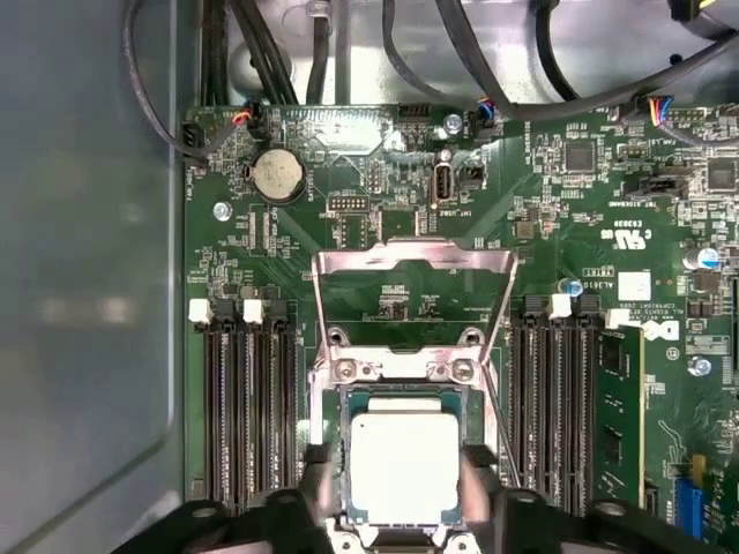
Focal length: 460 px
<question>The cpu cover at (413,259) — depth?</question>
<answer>18.9 centimeters</answer>
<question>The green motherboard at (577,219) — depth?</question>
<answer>18.6 centimeters</answer>
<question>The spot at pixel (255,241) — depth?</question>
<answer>18.8 centimeters</answer>
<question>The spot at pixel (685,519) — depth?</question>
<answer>18.0 centimeters</answer>
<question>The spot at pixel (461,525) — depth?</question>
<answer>18.0 centimeters</answer>
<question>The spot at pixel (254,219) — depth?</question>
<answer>18.8 centimeters</answer>
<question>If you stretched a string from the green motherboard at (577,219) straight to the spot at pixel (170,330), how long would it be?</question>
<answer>17.1 centimeters</answer>
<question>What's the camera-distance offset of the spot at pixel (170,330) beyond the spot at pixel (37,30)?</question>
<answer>7.1 centimeters</answer>
